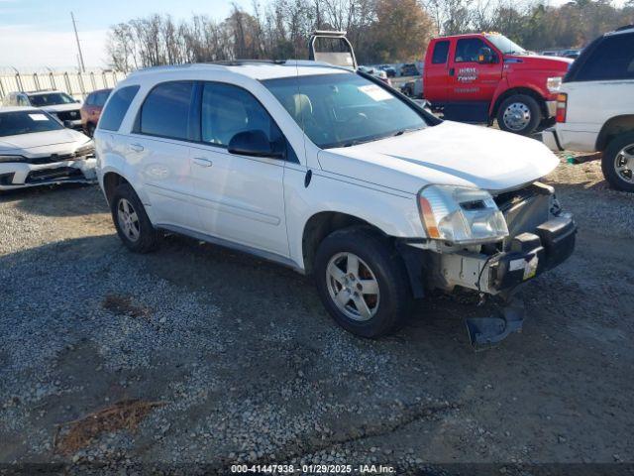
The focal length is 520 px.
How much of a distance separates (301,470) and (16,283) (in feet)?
13.3

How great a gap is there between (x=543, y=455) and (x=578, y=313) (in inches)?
64.2

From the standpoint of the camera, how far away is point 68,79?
40.8m

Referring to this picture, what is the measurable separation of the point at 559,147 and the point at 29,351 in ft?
22.1

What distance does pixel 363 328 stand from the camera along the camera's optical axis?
3.64 m

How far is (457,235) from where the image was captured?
310 cm

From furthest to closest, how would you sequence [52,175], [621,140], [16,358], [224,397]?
[52,175], [621,140], [16,358], [224,397]

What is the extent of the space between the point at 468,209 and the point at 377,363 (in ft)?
3.79

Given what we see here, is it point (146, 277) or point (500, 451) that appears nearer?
point (500, 451)

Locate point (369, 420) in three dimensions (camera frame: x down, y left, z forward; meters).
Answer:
(1.02, -0.30, 2.91)

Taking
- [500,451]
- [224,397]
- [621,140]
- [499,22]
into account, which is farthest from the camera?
[499,22]

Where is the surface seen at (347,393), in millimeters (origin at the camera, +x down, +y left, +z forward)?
(937, -183, 3156)

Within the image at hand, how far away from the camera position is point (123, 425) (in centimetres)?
300

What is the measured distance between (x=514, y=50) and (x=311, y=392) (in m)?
10.8

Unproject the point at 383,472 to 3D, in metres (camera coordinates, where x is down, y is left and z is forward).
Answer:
(1.14, -0.33, 2.55)

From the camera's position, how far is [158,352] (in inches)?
148

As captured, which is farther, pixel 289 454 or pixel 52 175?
pixel 52 175

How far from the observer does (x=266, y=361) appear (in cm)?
355

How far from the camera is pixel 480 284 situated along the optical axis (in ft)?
10.4

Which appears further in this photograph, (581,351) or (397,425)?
(581,351)

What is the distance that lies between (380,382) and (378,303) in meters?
0.51

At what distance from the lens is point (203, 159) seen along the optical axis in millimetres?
4453

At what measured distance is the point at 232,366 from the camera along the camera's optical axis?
3520 millimetres
